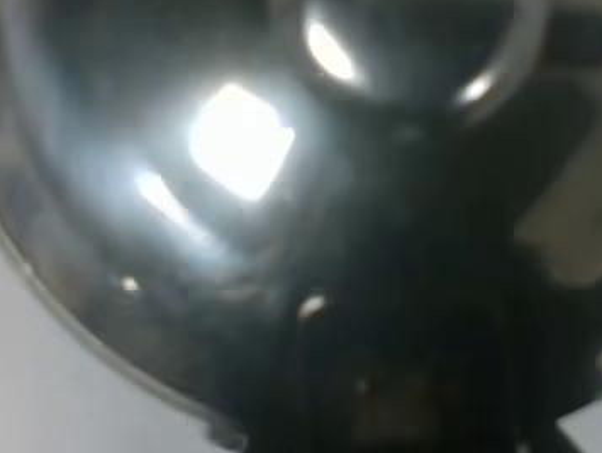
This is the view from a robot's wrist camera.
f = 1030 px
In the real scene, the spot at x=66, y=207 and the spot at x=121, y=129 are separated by 0.022 m, point to point.
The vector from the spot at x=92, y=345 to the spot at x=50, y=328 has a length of 0.011 m.
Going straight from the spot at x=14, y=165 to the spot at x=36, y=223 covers 0.015 m.
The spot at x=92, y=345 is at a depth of 0.256 m.
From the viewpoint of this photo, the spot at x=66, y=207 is 0.248 m away.
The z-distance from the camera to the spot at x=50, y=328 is 0.258 m.
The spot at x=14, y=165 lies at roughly 0.249 m from the camera.
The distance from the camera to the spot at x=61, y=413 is 0.259 m.
